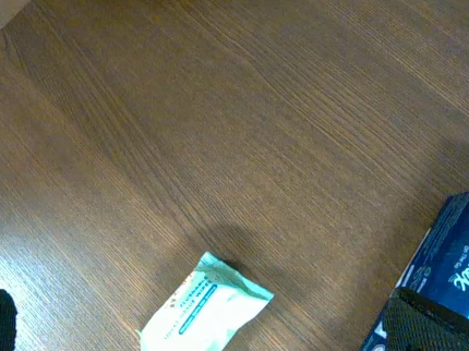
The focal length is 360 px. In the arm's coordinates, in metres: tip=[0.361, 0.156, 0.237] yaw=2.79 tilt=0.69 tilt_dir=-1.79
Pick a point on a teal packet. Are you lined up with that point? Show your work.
Teal packet: pixel (216, 301)
Going straight down, the gripper lands at: (238, 280)
Gap right in the image ≈ -0.018 m
Gap up in the image ≈ -0.017 m
Image right, in the arm's axes = (cos(yaw), sin(yaw)) = (cos(2.79), sin(2.79)) = (-0.939, 0.344)
Image up, in the arm's axes = (-sin(yaw), cos(yaw)) = (-0.344, -0.939)
Move = gap right × image right + gap up × image up = -0.018 × (-0.939, 0.344) + (-0.017) × (-0.344, -0.939) = (0.023, 0.010) m
Goal = tip + move = (0.361, 0.156) + (0.023, 0.010) = (0.384, 0.166) m
Distance to move = √(0.023² + 0.010²) = 0.025 m
Lined up (within 0.02 m)? 0.025 ≥ 0.02, so no
